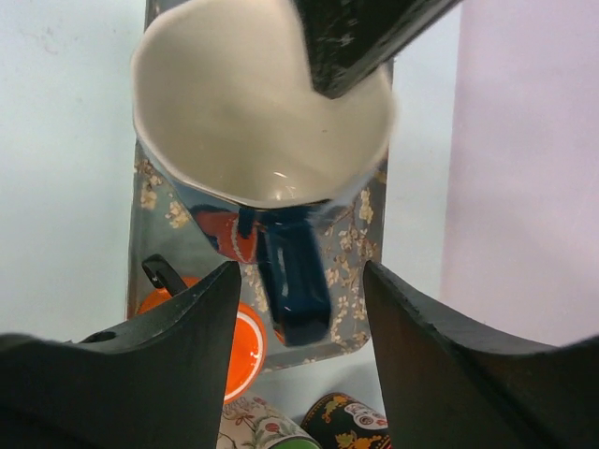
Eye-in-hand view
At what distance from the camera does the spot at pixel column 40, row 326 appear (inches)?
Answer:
10.8 inches.
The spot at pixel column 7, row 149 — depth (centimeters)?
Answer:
26.0 centimeters.
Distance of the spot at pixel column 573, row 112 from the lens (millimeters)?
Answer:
468 millimeters.
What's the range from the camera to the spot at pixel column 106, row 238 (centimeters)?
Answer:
30.0 centimeters.
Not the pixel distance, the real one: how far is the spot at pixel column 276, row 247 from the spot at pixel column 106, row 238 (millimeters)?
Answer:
247 millimeters.
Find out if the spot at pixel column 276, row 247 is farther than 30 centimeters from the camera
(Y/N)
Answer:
N.
